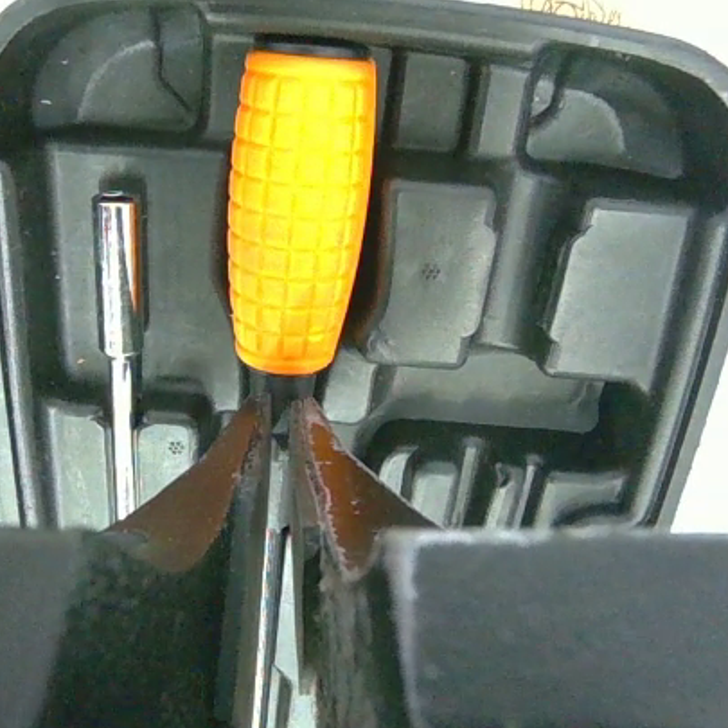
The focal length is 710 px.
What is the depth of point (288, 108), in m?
0.13
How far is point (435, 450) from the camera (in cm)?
17.9
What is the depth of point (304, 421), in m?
0.12
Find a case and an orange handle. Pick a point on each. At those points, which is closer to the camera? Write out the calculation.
Case: at (570, 173), depth ≈ 15.2 cm
Orange handle: at (306, 115), depth ≈ 13.1 cm
Comparison: 13.1 < 15.2
Answer: orange handle
